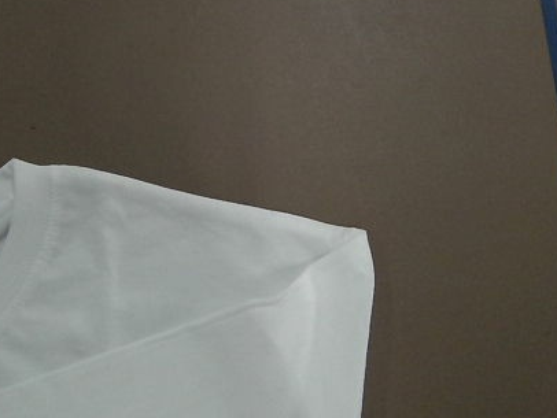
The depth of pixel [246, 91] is 38cm.
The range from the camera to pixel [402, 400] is 35cm.
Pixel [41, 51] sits 38cm from the camera.
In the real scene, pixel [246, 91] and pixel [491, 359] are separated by 21cm, point to point.
